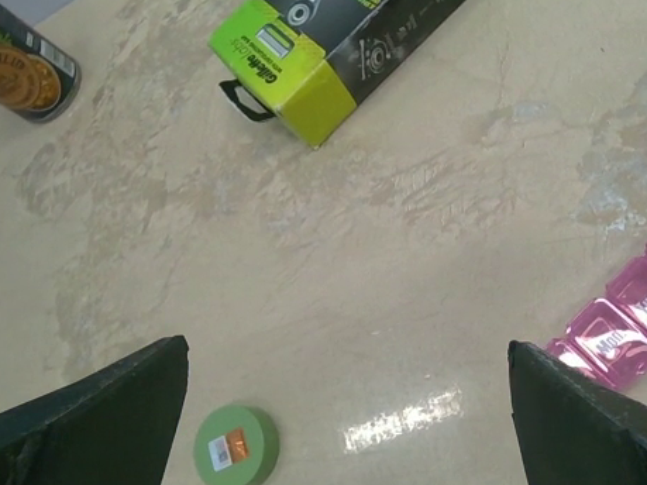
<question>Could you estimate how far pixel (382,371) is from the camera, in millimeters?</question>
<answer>319 mm.</answer>
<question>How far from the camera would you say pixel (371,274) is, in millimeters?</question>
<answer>343 mm.</answer>
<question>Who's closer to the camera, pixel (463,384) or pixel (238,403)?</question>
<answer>Pixel (463,384).</answer>
